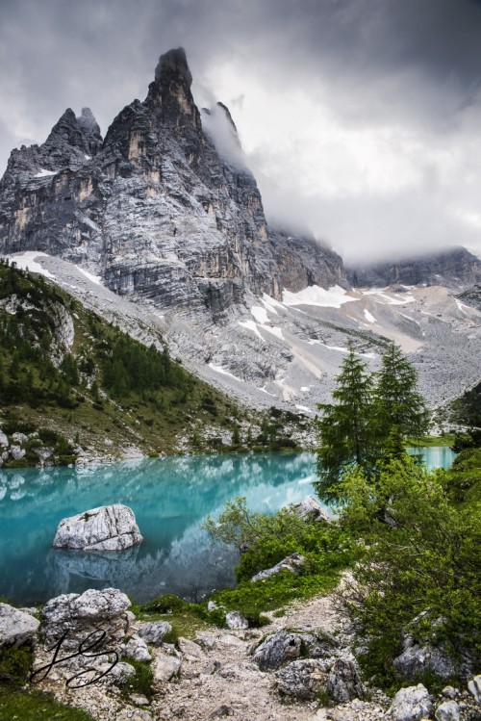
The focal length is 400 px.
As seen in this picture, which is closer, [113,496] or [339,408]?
[339,408]

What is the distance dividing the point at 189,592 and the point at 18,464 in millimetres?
54968

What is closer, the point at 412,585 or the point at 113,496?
the point at 412,585

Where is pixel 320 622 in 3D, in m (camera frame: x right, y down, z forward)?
(2.38, 7.77, 11.80)

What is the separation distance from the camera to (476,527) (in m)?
7.20

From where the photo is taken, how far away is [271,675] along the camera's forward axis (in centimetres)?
922

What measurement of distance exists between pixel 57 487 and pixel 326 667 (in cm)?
4996

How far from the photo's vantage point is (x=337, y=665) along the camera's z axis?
7.98 meters

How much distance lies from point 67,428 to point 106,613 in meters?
71.8

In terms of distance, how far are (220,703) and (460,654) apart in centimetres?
491

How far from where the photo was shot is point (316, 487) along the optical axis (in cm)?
2639

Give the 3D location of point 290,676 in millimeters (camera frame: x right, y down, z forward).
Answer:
(1066, 6788, 8555)

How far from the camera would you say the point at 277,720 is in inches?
297

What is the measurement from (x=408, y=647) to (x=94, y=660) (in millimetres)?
7078

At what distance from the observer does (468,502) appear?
50.5ft

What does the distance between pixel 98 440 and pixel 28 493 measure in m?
30.6

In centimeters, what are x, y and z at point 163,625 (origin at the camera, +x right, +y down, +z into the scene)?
(-231, 790, 1188)

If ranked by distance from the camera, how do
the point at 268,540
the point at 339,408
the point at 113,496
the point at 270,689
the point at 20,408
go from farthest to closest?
the point at 20,408, the point at 113,496, the point at 339,408, the point at 268,540, the point at 270,689

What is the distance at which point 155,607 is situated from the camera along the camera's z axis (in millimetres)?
15727

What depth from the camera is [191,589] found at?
20.5m

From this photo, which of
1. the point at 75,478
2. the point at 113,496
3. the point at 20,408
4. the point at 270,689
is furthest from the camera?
the point at 20,408

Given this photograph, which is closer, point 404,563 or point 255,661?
point 404,563

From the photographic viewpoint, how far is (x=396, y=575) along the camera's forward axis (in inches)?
329
